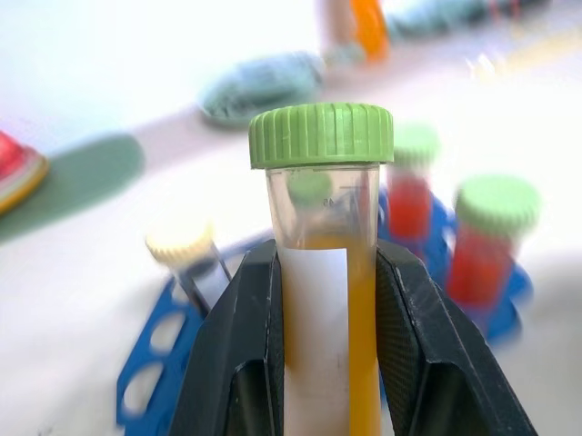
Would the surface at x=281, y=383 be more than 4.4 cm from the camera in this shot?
yes

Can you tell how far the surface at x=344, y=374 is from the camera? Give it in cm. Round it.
roughly 8 cm

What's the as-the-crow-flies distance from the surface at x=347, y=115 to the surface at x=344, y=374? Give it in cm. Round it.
roughly 6 cm

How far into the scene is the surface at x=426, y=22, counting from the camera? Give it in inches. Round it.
roughly 27 in

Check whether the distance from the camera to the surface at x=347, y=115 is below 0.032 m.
no

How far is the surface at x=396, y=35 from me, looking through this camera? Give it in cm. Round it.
roughly 71 cm

